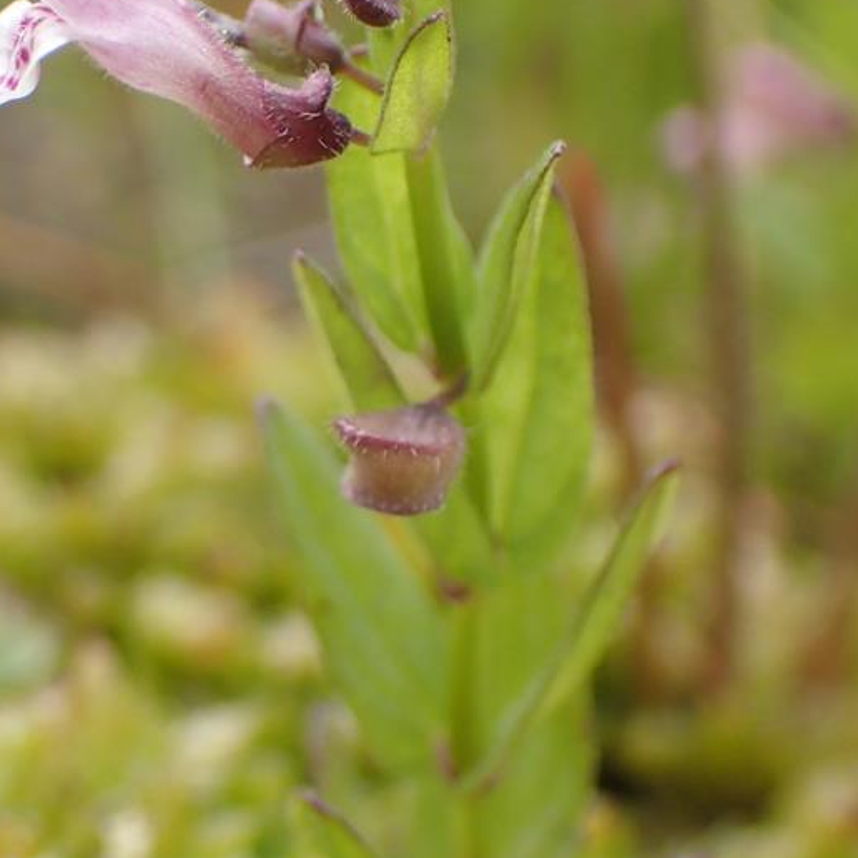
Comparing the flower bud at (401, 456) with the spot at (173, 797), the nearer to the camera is the flower bud at (401, 456).
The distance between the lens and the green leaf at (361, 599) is 4.6 inches.
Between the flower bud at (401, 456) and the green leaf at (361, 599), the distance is 0.6 inches.
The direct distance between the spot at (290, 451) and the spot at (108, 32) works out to 1.0 inches.
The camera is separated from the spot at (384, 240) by 4.3 inches.
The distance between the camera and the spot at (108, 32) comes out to 4.0 inches.
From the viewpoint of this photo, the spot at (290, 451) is 4.6 inches away.
